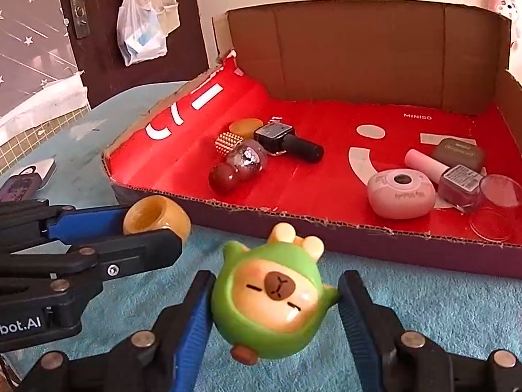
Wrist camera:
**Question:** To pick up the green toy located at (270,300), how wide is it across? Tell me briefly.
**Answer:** The real width of the green toy located at (270,300) is roughly 0.037 metres.

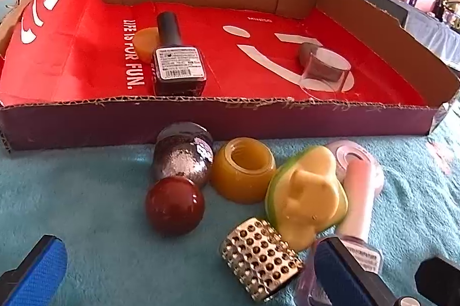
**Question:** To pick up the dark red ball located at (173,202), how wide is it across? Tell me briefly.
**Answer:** The real width of the dark red ball located at (173,202) is roughly 0.025 metres.

